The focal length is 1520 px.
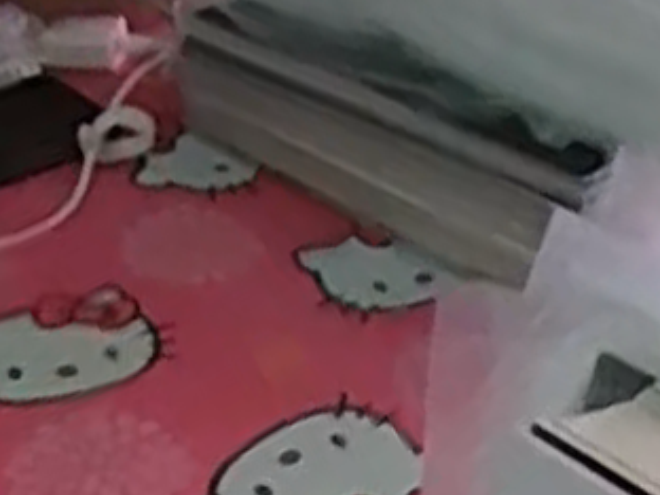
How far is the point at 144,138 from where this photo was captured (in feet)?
2.47

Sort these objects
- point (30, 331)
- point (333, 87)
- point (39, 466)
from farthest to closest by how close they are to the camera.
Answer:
point (333, 87) > point (30, 331) > point (39, 466)

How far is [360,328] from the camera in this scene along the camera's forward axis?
635mm

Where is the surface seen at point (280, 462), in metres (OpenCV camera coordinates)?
(-0.018, 0.079, 0.567)

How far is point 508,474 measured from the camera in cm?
31.1

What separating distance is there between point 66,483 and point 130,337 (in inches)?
3.25

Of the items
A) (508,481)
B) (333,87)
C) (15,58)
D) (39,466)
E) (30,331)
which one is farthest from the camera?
(15,58)

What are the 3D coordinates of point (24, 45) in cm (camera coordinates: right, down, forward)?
(-15.8, -10.5, 79.9)

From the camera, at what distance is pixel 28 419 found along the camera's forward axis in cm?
60.7

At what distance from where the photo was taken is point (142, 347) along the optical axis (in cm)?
63.0

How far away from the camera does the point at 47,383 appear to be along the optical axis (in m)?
0.62

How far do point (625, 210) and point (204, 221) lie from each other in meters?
0.42

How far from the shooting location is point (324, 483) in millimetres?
558

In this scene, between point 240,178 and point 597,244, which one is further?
point 240,178

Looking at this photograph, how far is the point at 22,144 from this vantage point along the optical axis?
2.522 ft

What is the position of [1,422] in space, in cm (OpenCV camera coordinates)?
(-12.6, 6.7, 60.4)

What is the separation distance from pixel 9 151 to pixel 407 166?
0.20 meters

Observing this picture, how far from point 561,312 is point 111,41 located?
1.995ft

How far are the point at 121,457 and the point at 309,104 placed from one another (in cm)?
21.8

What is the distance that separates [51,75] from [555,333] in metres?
0.57

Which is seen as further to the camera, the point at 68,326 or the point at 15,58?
the point at 15,58

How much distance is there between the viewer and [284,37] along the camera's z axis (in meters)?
0.74
